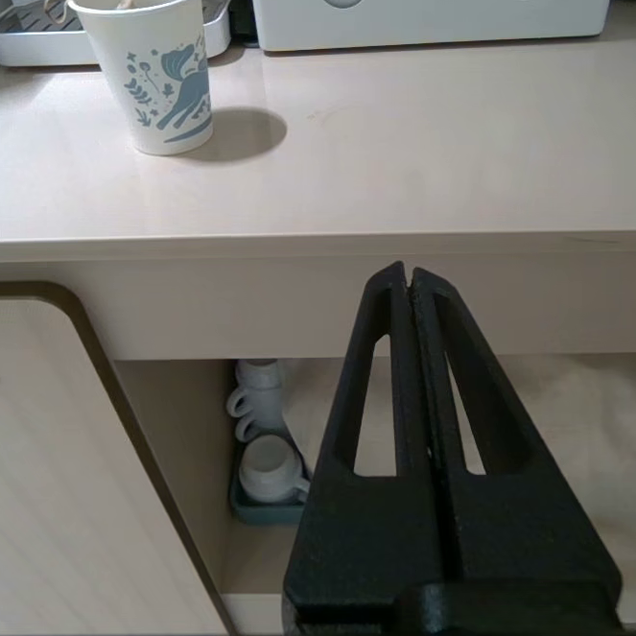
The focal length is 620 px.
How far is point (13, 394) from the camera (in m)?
0.421
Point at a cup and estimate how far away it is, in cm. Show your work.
Pixel: (274, 482)
Edge pixels: (257, 437), (282, 502)
Size in pixels = sqrt((282 - 257)^2 + (502 - 437)^2) = 70 px
True size: about 7.9 cm
Distance = focal length * true size / size in pixels = 620 * 7.9 / 70 = 70.0 cm
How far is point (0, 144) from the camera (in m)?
0.419
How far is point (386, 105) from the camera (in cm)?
44.0
